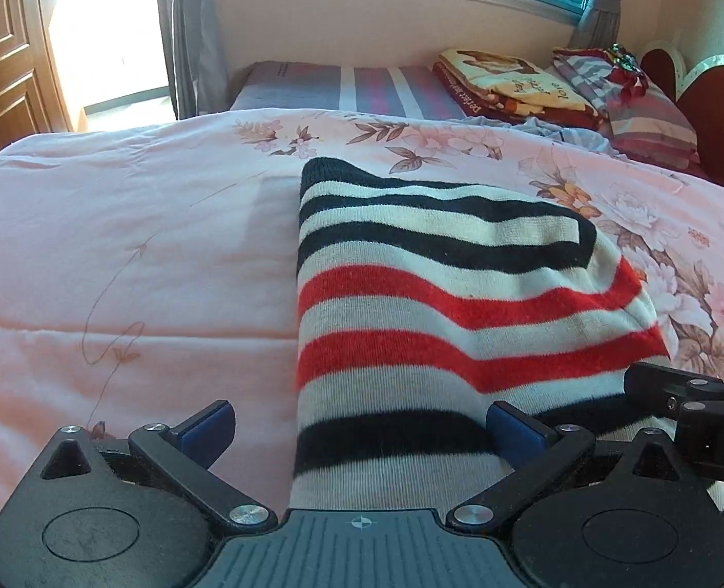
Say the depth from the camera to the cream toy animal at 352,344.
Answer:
cream toy animal not visible
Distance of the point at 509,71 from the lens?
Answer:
approximately 1.24 m
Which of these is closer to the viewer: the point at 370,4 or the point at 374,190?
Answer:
the point at 374,190
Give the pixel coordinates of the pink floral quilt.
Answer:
106,266
